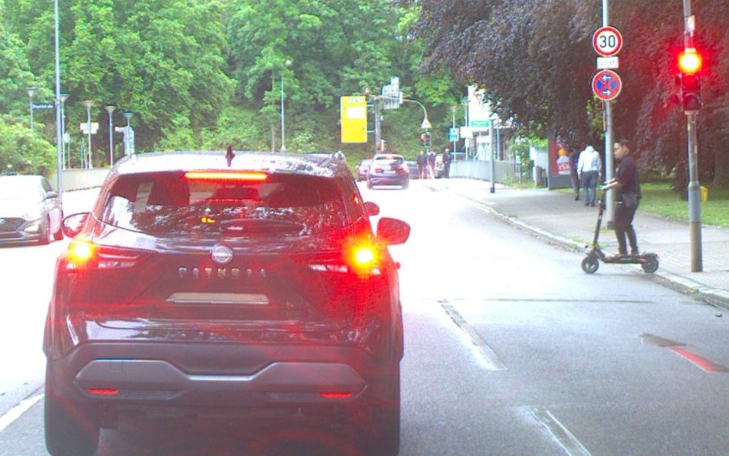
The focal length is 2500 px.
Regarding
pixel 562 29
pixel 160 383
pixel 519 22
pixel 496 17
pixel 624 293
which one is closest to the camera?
pixel 160 383

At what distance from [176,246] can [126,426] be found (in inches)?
42.1

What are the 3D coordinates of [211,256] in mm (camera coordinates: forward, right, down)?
(12114, -741, 135)

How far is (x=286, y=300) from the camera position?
39.7 ft

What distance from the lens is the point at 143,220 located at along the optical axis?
12.1 m

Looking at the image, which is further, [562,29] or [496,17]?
[496,17]

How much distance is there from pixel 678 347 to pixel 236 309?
10.5m

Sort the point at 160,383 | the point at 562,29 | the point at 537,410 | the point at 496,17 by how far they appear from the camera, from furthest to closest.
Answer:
the point at 496,17 → the point at 562,29 → the point at 537,410 → the point at 160,383

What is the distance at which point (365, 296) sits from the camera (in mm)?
12163

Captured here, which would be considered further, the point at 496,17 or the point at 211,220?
the point at 496,17

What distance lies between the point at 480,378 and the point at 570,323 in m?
6.91

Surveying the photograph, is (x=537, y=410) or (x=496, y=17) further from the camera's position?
(x=496, y=17)

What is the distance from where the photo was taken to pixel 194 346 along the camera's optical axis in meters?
12.0

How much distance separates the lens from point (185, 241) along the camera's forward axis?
12.1 metres

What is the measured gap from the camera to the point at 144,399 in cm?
1201

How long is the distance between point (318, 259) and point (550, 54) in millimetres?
54087

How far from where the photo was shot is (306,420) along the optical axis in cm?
1222

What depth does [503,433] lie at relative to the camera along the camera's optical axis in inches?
579

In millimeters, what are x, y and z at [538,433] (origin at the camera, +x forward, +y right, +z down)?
(14861, 1032, 1213)

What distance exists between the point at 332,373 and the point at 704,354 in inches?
366

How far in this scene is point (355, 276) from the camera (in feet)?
39.6

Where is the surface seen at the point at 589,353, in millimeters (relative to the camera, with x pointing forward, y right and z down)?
(20922, 1879, 1043)

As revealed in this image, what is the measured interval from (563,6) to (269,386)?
50.2 metres
